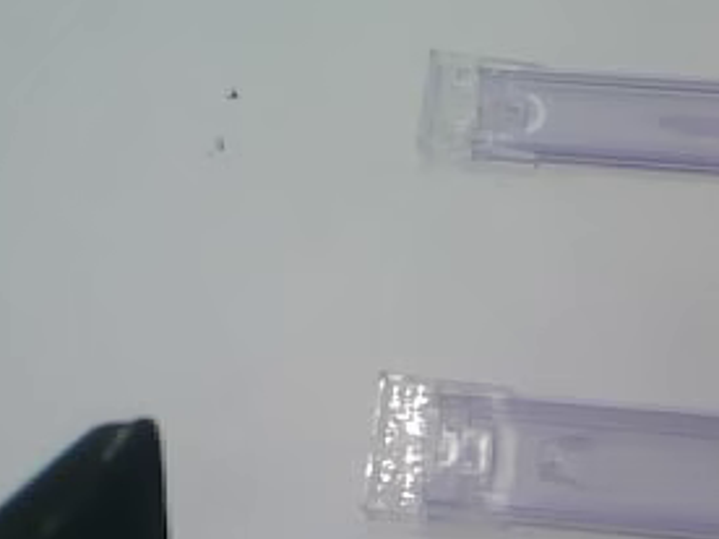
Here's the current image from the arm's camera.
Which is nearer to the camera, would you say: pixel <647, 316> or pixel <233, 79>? That's pixel <647, 316>.
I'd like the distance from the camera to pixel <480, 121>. It's 39.4 cm away.
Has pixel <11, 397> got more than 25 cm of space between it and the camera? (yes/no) yes
